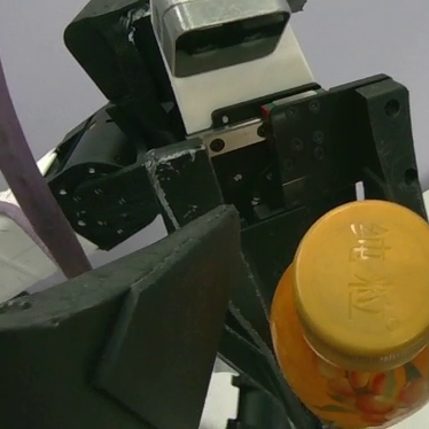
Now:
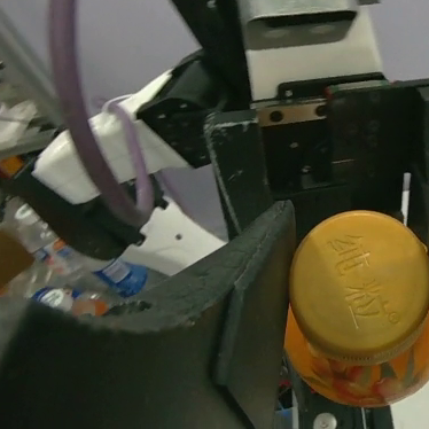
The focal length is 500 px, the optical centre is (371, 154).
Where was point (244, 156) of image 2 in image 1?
moved
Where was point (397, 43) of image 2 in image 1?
hidden
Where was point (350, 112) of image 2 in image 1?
moved
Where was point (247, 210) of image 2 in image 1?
moved
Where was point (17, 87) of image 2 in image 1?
out of view
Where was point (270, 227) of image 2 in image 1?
on the gripper
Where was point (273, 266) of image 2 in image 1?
on the gripper
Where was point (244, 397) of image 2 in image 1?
on the gripper
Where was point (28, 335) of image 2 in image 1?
on the gripper
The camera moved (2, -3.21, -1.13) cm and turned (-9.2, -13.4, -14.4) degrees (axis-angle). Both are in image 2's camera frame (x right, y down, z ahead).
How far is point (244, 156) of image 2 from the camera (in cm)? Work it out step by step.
Match in image 1: it moved, so can't triangulate
Estimated depth ≈ 20.1 cm
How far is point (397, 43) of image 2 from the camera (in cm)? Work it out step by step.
Match in image 1: hidden, so can't triangulate
Estimated depth ≈ 68.6 cm
